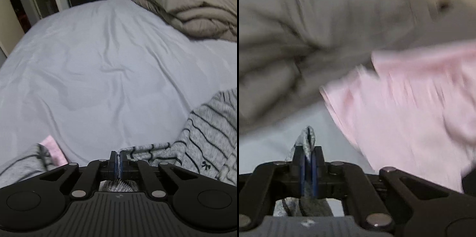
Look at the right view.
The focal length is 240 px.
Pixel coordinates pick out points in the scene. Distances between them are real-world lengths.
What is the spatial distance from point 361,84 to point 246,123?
8.89 inches

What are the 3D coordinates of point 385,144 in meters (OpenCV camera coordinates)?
(0.041, 0.038, 0.351)

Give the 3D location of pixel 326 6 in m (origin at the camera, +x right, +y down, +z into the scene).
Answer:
(-0.064, -0.253, 0.501)

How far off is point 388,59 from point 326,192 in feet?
1.248

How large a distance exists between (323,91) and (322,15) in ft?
0.595

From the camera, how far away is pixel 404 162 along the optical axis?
326 mm

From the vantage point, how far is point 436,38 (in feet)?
1.411

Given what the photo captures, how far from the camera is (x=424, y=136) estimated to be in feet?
1.097

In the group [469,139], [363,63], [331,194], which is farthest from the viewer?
[363,63]

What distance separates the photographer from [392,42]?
0.487 m

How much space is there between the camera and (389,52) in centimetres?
45.3

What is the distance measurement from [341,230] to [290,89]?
432 mm

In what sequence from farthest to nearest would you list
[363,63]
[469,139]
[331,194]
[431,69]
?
[363,63] > [431,69] > [469,139] > [331,194]

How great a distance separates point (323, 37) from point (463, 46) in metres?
0.304

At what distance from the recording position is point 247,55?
411 millimetres

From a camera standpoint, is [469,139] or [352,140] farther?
[352,140]

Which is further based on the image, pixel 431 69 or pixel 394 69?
pixel 394 69

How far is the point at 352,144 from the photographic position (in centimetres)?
39.0

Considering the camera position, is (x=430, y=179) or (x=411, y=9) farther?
(x=411, y=9)

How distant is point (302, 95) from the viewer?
0.464 meters

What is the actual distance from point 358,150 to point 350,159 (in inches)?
0.83

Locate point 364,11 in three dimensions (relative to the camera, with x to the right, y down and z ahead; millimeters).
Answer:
(22, -244, 513)

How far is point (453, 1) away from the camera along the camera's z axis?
20.72 inches
